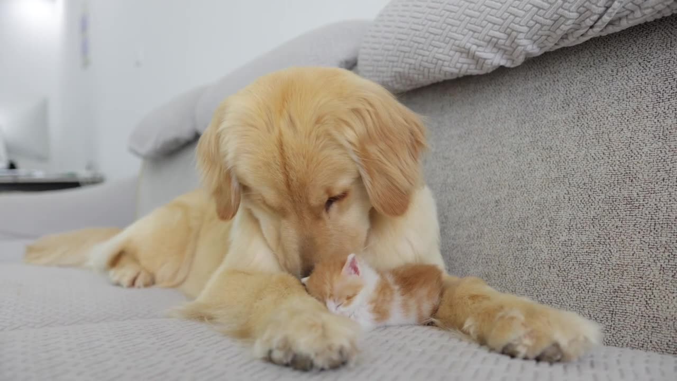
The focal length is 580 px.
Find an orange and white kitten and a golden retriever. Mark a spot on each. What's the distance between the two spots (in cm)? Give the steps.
Orange and white kitten: pixel (377, 292), depth: about 60.8 cm
Golden retriever: pixel (306, 214), depth: about 63.6 cm
Gap across the image: about 11.1 cm
Depth gap = 63.6 - 60.8 = 2.8 cm
Total distance = sqrt(gap across the image^2 + depth gap^2) = sqrt(11.1^2 + 2.8^2) = 11.4 cm
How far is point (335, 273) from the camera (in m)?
0.591
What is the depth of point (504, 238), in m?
0.727
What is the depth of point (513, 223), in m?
0.718
